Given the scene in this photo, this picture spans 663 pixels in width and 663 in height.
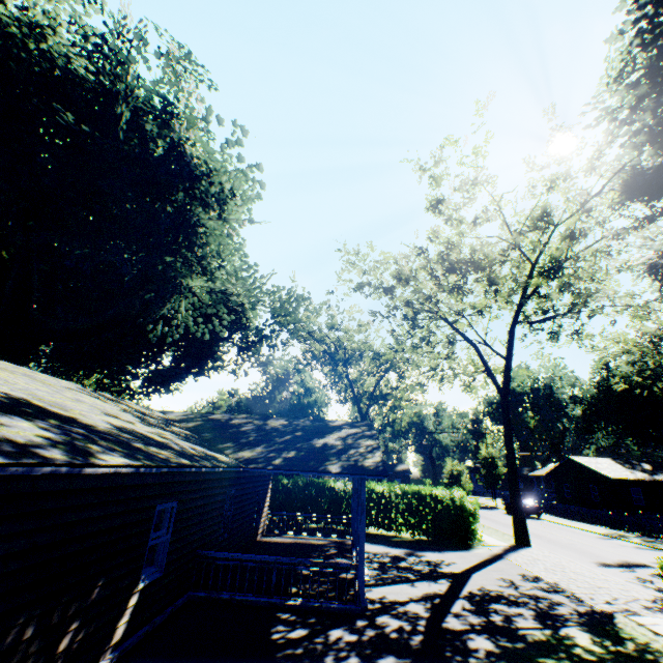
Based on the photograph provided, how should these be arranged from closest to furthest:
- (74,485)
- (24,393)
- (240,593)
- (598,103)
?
(74,485)
(24,393)
(240,593)
(598,103)

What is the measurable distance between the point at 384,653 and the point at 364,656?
0.51 m

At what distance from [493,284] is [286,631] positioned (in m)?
21.9

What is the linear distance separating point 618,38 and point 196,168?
2003 centimetres

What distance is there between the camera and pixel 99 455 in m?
4.36

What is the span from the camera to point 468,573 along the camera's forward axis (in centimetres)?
1370

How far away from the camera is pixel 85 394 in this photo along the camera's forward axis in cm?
1009

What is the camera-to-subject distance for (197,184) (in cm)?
1545

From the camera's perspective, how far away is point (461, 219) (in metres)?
22.0

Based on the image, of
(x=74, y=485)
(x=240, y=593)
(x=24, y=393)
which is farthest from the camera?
(x=240, y=593)

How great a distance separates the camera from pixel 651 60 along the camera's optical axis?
66.6 feet

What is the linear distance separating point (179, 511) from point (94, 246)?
11.3 m

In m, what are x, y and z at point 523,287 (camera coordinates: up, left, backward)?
(2.98, -12.99, -22.41)

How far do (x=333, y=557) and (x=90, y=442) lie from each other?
13.1 m

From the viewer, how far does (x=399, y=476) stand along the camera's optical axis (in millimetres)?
78688

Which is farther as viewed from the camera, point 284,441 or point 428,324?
point 428,324

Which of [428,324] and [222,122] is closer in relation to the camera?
[222,122]

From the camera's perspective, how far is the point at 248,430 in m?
13.8

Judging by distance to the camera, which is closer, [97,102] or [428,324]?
[97,102]

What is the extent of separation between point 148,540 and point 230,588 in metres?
4.32

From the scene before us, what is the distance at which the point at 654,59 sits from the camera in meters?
19.2

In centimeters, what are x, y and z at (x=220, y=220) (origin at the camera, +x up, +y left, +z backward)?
(563, 563, -1675)

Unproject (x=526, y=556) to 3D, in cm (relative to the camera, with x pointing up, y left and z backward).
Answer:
(-1158, -1003, -1703)
